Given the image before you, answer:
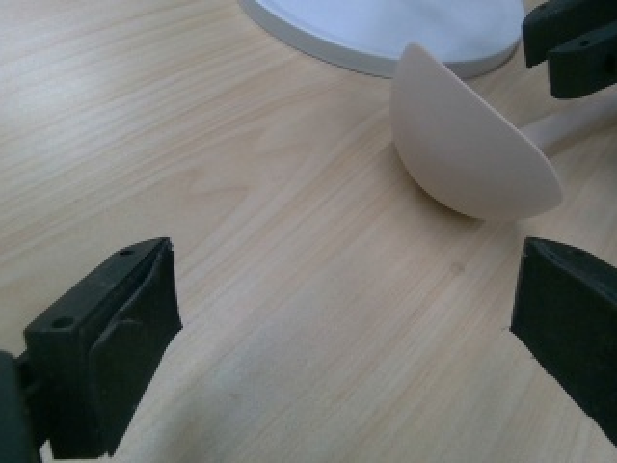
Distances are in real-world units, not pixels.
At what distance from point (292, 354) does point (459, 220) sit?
9.9cm

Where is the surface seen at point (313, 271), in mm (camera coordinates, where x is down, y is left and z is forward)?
(15, -2, 163)

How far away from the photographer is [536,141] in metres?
0.226

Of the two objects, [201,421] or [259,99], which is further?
[259,99]

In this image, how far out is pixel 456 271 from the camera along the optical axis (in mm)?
173

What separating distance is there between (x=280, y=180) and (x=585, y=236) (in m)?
0.144

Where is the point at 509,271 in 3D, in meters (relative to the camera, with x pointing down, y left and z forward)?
(0.017, -0.085, 0.177)

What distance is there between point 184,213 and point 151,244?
0.259 ft

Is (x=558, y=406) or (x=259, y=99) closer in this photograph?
(x=558, y=406)

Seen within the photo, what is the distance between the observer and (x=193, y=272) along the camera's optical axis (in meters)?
0.155

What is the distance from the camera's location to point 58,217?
15.9 cm

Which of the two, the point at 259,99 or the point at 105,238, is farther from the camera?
the point at 259,99

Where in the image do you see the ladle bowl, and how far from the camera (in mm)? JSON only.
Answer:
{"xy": [463, 145], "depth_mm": 148}

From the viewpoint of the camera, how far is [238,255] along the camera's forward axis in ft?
0.529

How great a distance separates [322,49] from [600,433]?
0.218 meters

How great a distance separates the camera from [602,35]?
0.515 feet

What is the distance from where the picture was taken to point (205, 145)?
0.191 meters

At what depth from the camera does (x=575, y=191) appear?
0.694 feet
